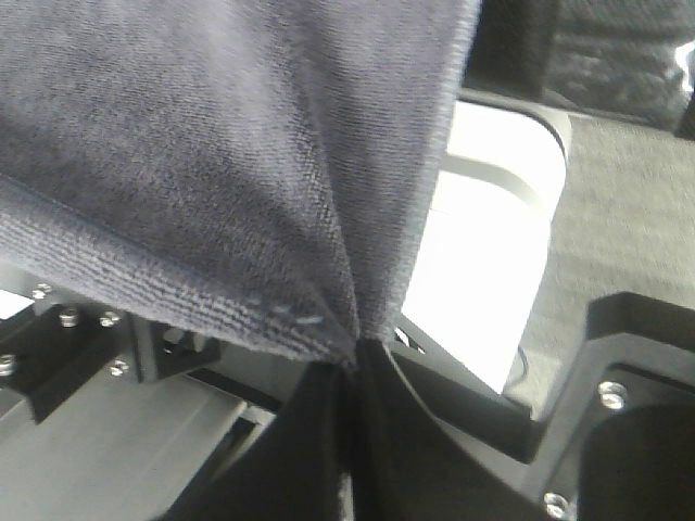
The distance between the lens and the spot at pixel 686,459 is 0.18 m.
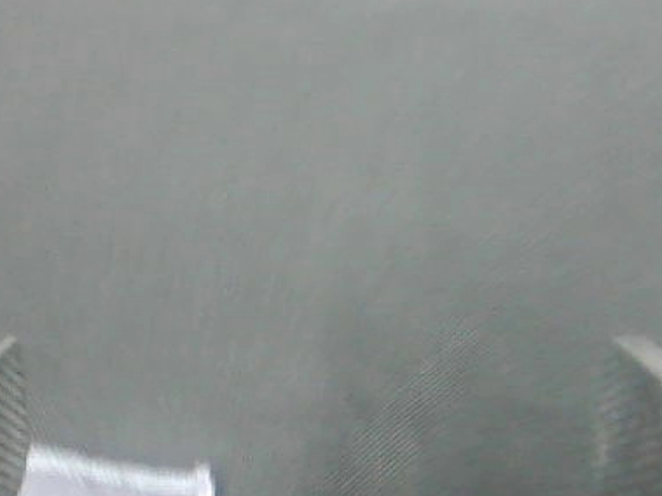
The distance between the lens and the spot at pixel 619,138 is 0.49 m.
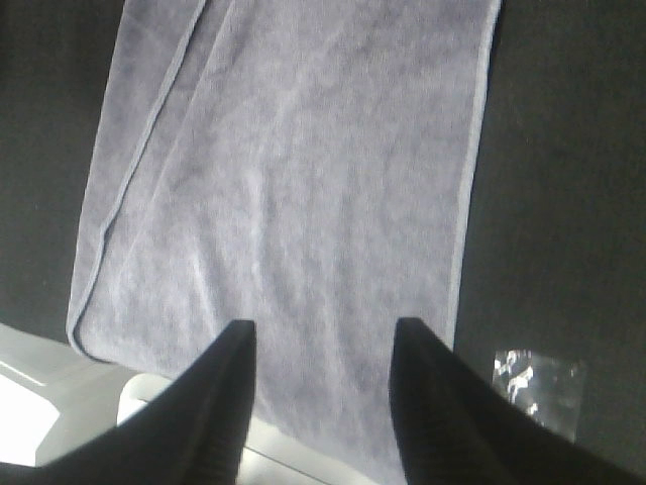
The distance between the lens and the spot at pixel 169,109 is 0.34 m.
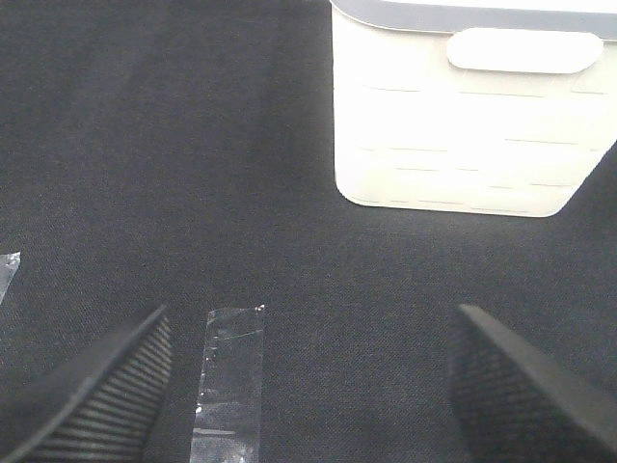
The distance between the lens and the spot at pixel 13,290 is 0.38 m.
